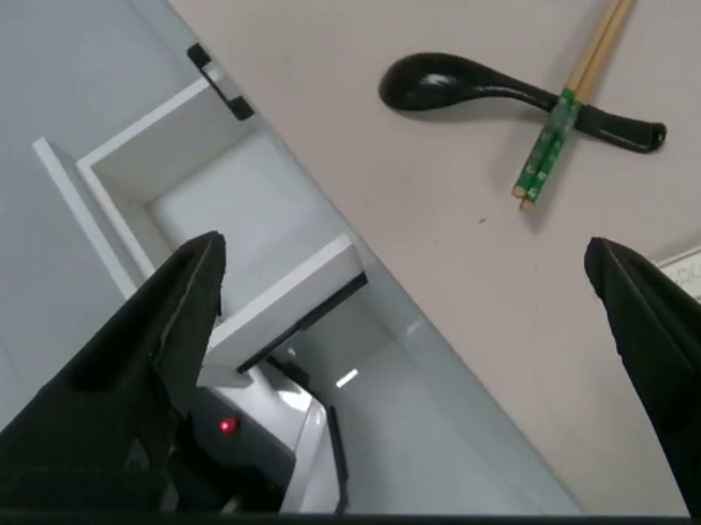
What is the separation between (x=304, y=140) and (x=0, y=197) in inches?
51.75

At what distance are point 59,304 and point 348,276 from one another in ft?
2.837

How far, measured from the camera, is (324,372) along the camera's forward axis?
1.044 meters

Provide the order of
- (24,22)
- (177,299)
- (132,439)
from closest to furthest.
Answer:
(132,439) < (177,299) < (24,22)

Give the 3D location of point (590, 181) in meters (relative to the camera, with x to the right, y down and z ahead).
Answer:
(0.155, -0.053, 0.303)

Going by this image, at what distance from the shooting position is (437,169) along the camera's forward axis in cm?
30.7

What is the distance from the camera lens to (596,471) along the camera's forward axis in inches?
9.87

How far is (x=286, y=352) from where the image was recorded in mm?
1055

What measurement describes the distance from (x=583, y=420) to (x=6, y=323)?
1.346 m

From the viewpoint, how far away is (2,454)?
6.4 centimetres

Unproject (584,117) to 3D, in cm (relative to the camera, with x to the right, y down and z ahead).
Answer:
(15.0, -9.3, 29.9)

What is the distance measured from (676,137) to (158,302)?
1.141 ft

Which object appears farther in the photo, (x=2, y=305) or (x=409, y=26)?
(x=2, y=305)

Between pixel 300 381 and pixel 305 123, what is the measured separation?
0.755 metres

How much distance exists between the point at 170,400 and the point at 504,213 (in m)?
0.251

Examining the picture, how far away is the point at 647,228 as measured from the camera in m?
0.292

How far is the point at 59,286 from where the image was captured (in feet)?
3.933

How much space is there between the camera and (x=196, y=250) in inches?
4.51

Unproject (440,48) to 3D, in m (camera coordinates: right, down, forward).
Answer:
(0.064, -0.152, 0.337)

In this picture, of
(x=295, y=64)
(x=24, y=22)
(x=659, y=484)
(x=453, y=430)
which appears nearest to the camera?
(x=659, y=484)

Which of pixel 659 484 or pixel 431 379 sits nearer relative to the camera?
pixel 659 484

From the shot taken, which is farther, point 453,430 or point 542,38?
point 453,430

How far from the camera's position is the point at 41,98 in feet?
4.420
